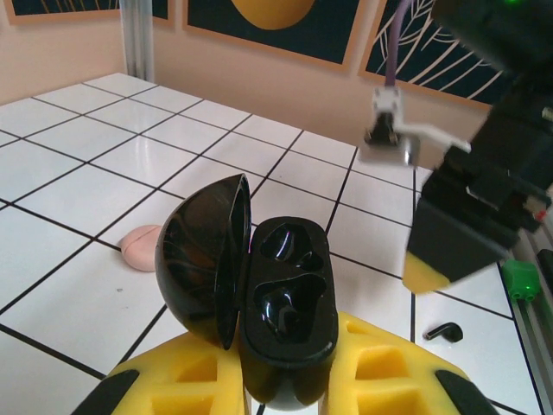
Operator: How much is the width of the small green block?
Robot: 3.9 centimetres
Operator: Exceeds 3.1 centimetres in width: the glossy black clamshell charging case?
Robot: yes
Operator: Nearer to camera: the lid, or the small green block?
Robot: the lid
